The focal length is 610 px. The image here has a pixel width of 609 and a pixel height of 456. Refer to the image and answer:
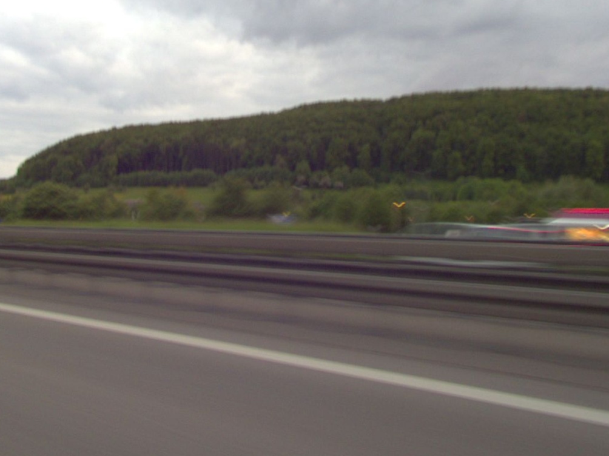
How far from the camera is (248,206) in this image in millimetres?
79344

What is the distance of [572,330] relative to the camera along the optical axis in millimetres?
6217

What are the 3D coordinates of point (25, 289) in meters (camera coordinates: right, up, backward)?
(-5.38, -1.19, -11.05)

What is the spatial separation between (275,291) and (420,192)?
35.7 m

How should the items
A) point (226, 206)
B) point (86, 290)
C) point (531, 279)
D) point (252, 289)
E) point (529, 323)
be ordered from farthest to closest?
point (226, 206), point (86, 290), point (531, 279), point (252, 289), point (529, 323)

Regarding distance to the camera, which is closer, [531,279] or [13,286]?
[531,279]

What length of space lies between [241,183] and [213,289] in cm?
7143

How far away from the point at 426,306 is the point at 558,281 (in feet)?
8.64

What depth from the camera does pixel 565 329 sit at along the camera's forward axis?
6.23 m

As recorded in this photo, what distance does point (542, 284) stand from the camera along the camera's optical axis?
29.0ft

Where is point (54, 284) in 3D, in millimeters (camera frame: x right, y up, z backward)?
(-5298, -1204, -12235)

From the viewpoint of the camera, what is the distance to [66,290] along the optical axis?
11.4 meters

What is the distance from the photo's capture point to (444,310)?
6.67 metres

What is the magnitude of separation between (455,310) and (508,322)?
0.49 metres

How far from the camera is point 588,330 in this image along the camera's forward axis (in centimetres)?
611

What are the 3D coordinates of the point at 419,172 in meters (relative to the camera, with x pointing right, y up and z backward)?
(7.36, 3.63, -42.19)

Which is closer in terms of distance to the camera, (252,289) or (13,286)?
(252,289)

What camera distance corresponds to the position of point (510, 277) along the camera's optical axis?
29.1 ft

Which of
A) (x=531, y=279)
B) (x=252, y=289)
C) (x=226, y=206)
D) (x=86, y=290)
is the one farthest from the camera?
(x=226, y=206)

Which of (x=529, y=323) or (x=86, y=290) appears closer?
(x=529, y=323)

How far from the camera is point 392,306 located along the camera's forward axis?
23.0 ft

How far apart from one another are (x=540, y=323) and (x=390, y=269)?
3912mm

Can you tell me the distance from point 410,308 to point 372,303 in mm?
445
